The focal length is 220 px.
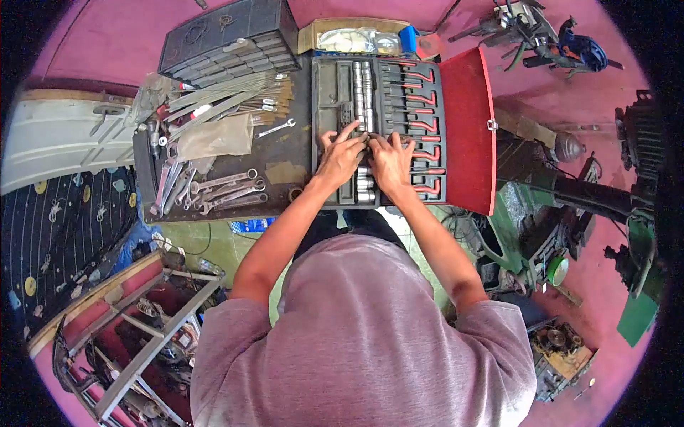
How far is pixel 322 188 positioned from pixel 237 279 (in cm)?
24.6

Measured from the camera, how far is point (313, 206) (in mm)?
439

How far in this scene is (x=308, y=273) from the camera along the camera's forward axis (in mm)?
377

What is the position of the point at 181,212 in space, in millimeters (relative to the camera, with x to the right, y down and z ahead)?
(-480, -6, 560)

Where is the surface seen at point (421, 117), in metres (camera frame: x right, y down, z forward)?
(0.204, -0.233, 0.464)

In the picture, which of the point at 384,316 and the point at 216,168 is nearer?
the point at 384,316

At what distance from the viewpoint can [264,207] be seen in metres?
0.556

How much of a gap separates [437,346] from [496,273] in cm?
158.3

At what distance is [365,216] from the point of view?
88.3 cm

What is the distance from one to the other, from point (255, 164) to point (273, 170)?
2.11 inches

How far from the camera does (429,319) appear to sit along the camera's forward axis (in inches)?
8.46

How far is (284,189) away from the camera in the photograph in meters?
0.544

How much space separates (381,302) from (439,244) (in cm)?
18.4

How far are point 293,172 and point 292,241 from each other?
7.91 inches

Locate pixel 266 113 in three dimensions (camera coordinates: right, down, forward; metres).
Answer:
(-0.173, -0.251, 0.487)

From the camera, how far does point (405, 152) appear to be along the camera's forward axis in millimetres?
423

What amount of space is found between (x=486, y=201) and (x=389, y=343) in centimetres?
36.0

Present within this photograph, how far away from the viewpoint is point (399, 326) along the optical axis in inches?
7.95

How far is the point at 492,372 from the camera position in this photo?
0.131m
